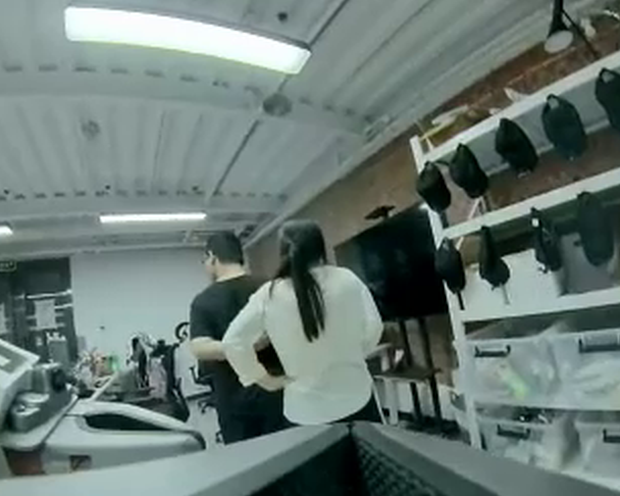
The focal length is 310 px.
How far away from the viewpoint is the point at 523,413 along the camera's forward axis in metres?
1.135

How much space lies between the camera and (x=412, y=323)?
2.334m

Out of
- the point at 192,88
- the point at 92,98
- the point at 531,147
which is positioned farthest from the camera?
the point at 192,88

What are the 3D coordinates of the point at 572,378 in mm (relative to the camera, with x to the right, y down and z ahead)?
(994, 494, 863)

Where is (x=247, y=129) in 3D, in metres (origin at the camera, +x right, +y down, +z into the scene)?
(-0.573, -1.068, 2.729)

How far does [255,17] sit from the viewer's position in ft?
5.225

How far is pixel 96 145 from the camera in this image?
2.487m

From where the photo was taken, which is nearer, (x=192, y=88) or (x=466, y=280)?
(x=466, y=280)

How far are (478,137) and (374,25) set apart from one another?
3.633ft

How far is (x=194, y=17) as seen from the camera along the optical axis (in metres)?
1.194

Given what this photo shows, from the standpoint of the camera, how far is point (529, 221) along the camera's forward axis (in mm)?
1193

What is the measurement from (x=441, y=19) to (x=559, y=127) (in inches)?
52.01

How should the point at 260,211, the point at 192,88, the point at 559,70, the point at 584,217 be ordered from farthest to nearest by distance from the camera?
the point at 260,211 → the point at 192,88 → the point at 559,70 → the point at 584,217

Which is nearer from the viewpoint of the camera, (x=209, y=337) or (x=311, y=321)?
(x=311, y=321)

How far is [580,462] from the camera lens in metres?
0.873

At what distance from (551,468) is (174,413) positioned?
2.630 metres

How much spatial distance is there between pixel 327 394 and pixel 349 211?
2.301 metres

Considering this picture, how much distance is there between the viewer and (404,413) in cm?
240.8

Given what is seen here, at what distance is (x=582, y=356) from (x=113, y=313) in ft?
17.935

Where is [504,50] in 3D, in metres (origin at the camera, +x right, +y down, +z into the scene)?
(1.147, -1.252, 1.502)

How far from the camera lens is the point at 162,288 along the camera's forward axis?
4.813 metres

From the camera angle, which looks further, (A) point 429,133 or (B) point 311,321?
(A) point 429,133

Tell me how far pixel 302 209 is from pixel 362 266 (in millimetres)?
1791
